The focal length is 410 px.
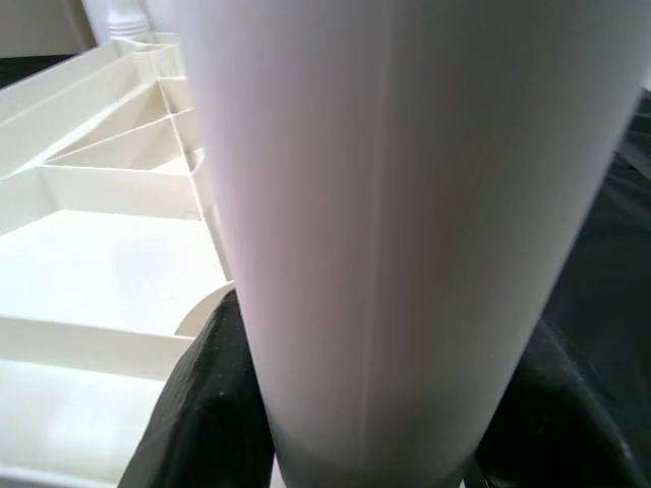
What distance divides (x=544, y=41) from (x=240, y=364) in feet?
0.18

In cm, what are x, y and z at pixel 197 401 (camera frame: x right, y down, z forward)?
(-1.7, 2.2, 5.5)

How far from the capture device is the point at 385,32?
1.47 inches

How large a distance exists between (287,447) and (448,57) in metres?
0.06

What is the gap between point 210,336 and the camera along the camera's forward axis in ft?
0.21

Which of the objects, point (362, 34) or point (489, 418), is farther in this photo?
point (489, 418)

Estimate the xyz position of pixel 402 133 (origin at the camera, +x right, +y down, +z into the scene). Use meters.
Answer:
(0.008, -0.011, 0.041)

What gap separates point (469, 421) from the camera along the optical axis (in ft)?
0.18

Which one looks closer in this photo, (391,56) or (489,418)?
(391,56)

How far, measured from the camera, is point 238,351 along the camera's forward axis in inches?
2.45

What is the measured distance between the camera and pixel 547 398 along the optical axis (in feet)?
0.18

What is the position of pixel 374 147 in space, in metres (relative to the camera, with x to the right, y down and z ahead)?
(0.005, -0.009, 0.042)

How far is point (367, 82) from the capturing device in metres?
0.04

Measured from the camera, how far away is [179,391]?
57 millimetres

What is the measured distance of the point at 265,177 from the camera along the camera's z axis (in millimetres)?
48

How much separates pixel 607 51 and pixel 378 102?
0.072 feet

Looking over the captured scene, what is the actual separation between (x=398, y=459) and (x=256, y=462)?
21 millimetres

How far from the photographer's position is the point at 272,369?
55 millimetres
